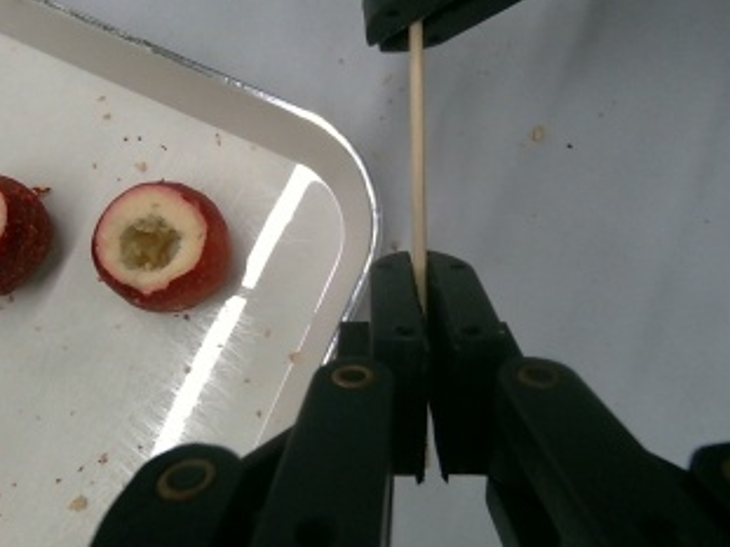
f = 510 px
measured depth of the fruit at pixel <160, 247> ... 116mm
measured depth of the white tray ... 128mm
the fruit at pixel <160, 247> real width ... 30mm
